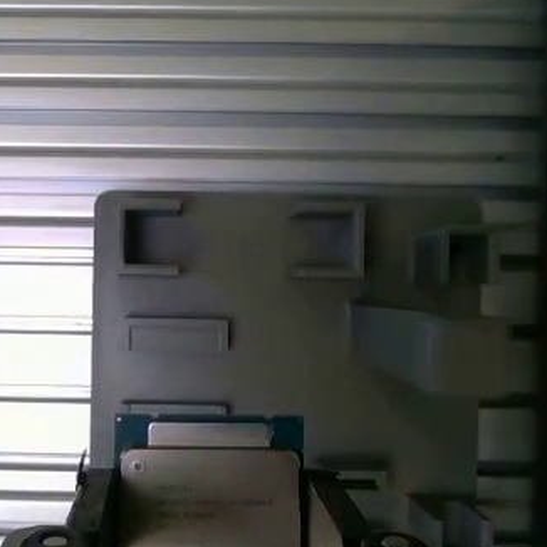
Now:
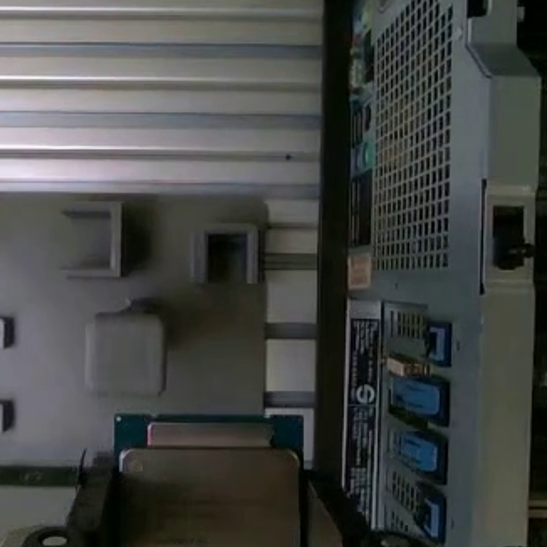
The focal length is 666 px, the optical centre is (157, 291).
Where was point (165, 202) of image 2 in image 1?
[389, 203]
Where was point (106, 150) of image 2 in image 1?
[321, 151]
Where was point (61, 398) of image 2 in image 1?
[278, 400]
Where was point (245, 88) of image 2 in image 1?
[460, 89]
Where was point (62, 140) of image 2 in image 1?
[277, 140]
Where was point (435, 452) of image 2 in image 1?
out of view
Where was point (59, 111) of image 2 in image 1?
[273, 112]
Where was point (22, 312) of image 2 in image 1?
[242, 315]
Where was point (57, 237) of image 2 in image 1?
[276, 238]
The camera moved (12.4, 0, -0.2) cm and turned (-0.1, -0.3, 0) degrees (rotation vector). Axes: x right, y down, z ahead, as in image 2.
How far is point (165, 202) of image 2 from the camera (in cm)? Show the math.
In image 1: (389, 203)
Lens distortion: small
Corrected for the turn = (389, 203) rotated by (0.1, 0.3, 0) degrees = (393, 202)
Shift in x = 393 − 165 = 228 px
Pixels from centre = 393 − 157 = 236 px
Depth = (focal length × move right − pixels from centre × move ahead) ÷ shift = (666 × 12.4 − 236 × (-0.2)) ÷ 228 = (8258.4 − (-47.2)) ÷ 228 = 8305.6 ÷ 228 = 36.4 cm
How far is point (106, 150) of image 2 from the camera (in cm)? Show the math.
In image 1: (321, 151)
Lens distortion: small
Corrected for the turn = (321, 151) rotated by (0.1, 0.3, 0) degrees = (325, 150)
Shift in x = 325 − 106 = 219 px
Pixels from centre = 325 − 157 = 168 px
Depth = (focal length × move right − pixels from centre × move ahead) ÷ shift = (666 × 12.4 − 168 × (-0.2)) ÷ 219 = (8258.4 − (-33.6)) ÷ 219 = 8292 ÷ 219 = 37.9 cm
